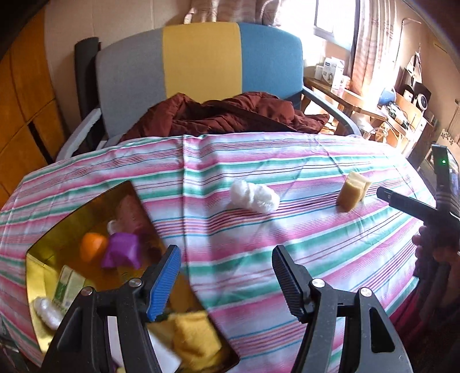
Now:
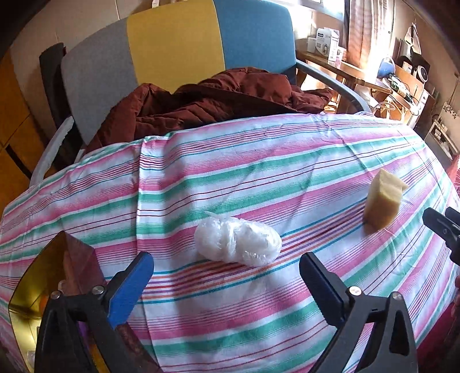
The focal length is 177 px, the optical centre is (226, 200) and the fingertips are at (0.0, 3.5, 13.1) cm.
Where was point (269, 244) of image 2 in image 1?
[272, 199]
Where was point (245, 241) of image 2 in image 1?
[259, 193]
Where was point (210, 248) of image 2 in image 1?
[239, 196]
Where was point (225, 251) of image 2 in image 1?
[247, 198]
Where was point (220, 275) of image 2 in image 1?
[241, 218]
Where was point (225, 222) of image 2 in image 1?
[247, 184]
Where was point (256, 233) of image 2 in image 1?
[265, 190]
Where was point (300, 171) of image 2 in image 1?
[293, 169]
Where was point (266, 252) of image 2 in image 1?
[271, 203]
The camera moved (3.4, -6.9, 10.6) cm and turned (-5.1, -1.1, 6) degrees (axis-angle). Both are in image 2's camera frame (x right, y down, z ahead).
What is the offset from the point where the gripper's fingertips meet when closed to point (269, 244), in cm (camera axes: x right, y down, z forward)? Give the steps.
Match in image 1: (272, 199)
Lens distortion: small
Without the rotation = (272, 199) rotated by (5.1, 1.1, -6) degrees = (275, 178)
Parallax in y = 178 - 244 = -66 px
Pixels from centre = 178 - 200 = -22 px
Depth = (focal length * move down - pixels from centre * move ahead) / parallax = (177 * (-6.9) - (-22) * 10.6) / (-66) = (-1221.3 - (-233.2)) / (-66) = -988.1 / (-66) = 15.0 cm
Right of the camera ≈ 3.8 cm
Down from the camera ≈ 3.9 cm
Offset = (right, down, depth) - fingertips = (3.8, 3.9, 15.0) - (0.0, 3.5, 13.1) = (3.8, 0.4, 1.9) cm
Would the fingertips close on that exact spot? no
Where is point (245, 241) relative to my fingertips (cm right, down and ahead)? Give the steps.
Match in image 1: (259, 193)
Lens distortion: small
Without the rotation = (259, 193) rotated by (5.1, 1.1, -6) degrees = (261, 173)
Parallax in y = 173 - 241 = -68 px
Pixels from centre = 173 - 200 = -27 px
Depth = (focal length * move down - pixels from centre * move ahead) / parallax = (177 * (-6.9) - (-27) * 10.6) / (-68) = (-1221.3 - (-286.2)) / (-68) = -935.1 / (-68) = 13.8 cm
Right of the camera = (x - centre x) * depth / focal length = (245 - 226) * 13.8 / 177 = 1.5 cm
Down from the camera = (y - centre y) * depth / focal length = (241 - 200) * 13.8 / 177 = 3.2 cm
Offset = (right, down, depth) - fingertips = (1.5, 3.2, 13.8) - (0.0, 3.5, 13.1) = (1.5, -0.3, 0.7) cm
Would the fingertips close on that exact spot? maybe
